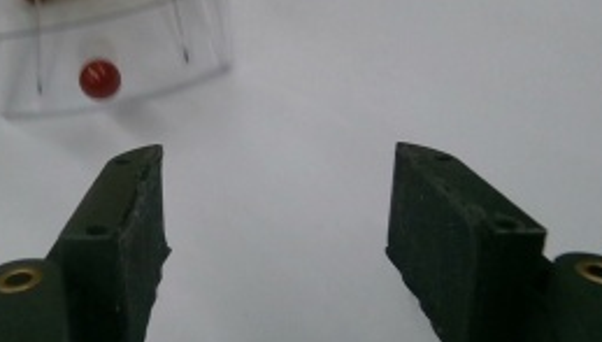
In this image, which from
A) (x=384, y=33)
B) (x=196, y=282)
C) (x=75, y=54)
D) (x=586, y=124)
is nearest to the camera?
(x=196, y=282)

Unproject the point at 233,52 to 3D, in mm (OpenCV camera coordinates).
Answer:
(-35, -61, 255)

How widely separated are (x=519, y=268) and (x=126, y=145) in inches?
7.19

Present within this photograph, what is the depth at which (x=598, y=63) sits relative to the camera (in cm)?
25.0

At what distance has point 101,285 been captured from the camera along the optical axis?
6.9cm

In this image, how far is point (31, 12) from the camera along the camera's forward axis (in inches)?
10.88

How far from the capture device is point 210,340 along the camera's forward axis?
16.9cm

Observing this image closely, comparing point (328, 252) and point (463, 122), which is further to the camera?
point (463, 122)

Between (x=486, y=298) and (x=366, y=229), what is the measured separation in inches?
4.73

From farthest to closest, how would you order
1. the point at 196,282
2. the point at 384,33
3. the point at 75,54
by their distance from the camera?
the point at 384,33 > the point at 75,54 > the point at 196,282

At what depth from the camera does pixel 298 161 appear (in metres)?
0.215

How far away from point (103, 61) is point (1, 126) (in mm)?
72

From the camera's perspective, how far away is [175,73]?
0.783 feet

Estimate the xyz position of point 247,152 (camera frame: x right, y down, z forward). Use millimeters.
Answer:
(-24, -8, 217)

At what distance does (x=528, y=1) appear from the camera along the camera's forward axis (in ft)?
0.921

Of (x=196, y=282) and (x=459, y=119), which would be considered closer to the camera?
(x=196, y=282)

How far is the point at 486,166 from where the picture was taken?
214mm

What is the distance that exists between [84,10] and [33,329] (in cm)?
27.1

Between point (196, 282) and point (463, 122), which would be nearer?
point (196, 282)

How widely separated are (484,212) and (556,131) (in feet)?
0.559

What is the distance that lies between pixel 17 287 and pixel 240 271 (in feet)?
0.408

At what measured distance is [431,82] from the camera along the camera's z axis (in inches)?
9.56

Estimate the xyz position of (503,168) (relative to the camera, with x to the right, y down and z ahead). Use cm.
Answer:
(8.0, -0.1, 21.4)
